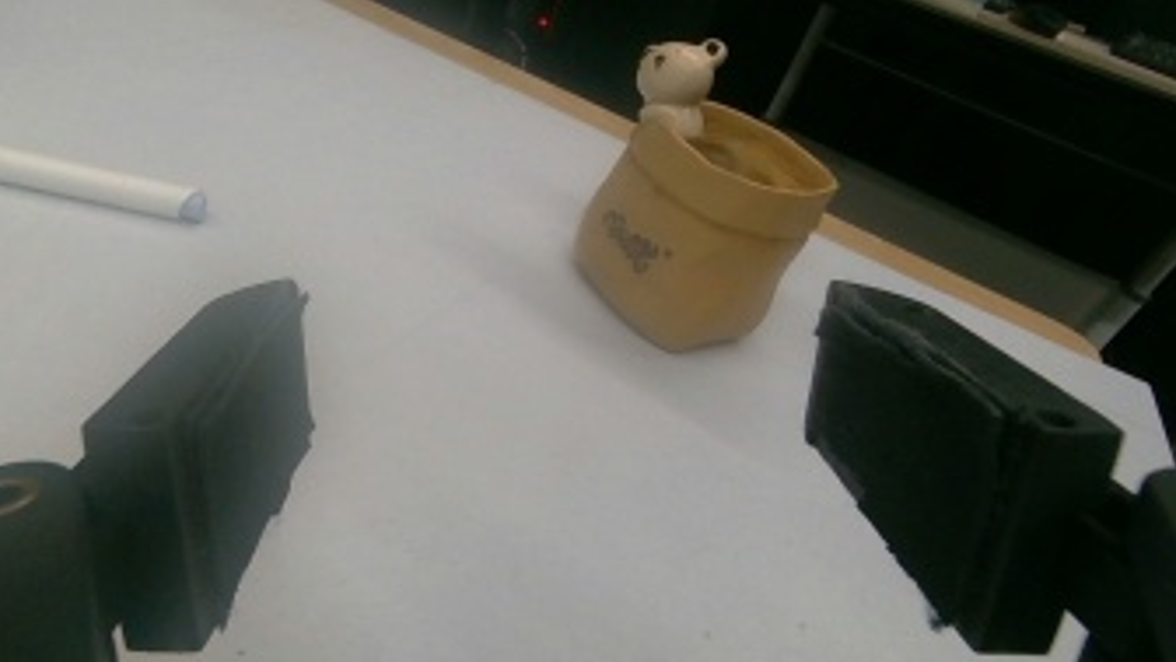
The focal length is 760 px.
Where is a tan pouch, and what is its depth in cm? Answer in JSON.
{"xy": [698, 246], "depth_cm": 27.8}
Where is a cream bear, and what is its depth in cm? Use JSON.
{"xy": [673, 78], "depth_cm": 27.5}
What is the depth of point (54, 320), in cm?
22.8
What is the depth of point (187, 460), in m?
0.067
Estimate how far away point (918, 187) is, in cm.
158.6
